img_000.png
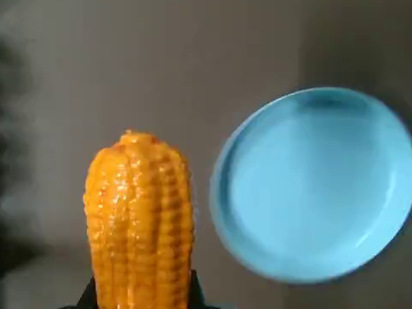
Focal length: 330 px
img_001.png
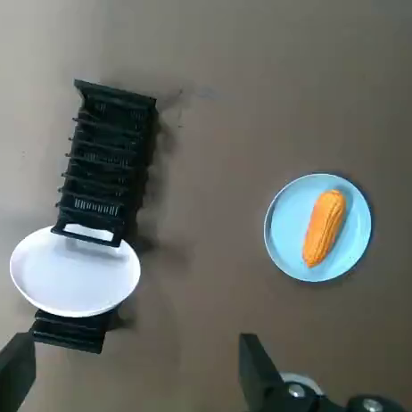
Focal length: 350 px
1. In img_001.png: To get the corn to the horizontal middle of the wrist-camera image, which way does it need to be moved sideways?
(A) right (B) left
B
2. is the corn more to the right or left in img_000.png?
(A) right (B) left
B
